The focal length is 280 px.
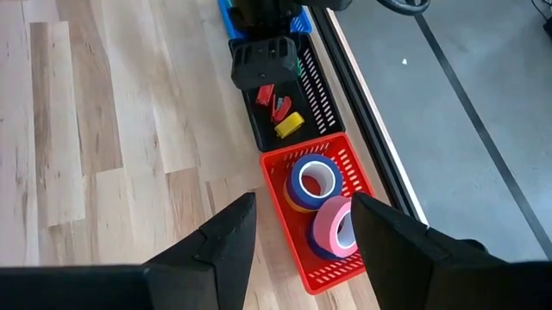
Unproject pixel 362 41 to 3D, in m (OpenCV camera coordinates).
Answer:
(0.499, -0.681, 1.665)

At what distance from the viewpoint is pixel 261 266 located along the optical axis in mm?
323

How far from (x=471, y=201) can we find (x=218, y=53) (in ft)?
5.001

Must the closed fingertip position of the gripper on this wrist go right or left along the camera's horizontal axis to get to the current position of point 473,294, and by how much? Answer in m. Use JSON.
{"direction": "right", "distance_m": 0.023}

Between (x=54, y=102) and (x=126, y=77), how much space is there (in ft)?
0.289

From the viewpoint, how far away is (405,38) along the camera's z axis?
1764 mm

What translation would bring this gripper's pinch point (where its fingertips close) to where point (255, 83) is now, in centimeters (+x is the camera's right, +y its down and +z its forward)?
(-3.1, -8.0, 12.9)

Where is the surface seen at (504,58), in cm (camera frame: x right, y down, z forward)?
(155.2, -66.2, 189.7)

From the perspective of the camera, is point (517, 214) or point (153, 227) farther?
point (517, 214)

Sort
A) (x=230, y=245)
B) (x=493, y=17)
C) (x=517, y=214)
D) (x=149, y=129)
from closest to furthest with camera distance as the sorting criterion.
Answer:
1. (x=230, y=245)
2. (x=149, y=129)
3. (x=517, y=214)
4. (x=493, y=17)

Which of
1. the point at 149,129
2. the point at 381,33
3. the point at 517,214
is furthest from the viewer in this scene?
the point at 381,33

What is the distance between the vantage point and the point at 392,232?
7.4 cm

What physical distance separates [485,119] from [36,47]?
2.020 metres

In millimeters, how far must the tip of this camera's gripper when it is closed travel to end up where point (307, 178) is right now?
264

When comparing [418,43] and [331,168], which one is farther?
[418,43]

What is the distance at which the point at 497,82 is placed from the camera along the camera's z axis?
1.797 metres

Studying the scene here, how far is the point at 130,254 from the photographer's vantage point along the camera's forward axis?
11.84 inches

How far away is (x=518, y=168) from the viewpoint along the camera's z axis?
1.570 metres

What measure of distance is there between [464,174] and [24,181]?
172.7 centimetres

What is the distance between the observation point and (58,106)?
0.341m

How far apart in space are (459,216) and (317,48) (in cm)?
132.7

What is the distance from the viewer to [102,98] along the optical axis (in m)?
0.355

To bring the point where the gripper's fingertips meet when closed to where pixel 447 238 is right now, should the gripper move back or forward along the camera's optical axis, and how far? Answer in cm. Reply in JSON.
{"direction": "back", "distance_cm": 4.2}

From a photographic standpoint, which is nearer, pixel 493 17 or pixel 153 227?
pixel 153 227

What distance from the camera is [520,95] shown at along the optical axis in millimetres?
1795

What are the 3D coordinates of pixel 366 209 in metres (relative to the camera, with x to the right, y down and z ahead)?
(0.028, 0.018, 0.089)

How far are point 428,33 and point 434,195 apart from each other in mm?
1127
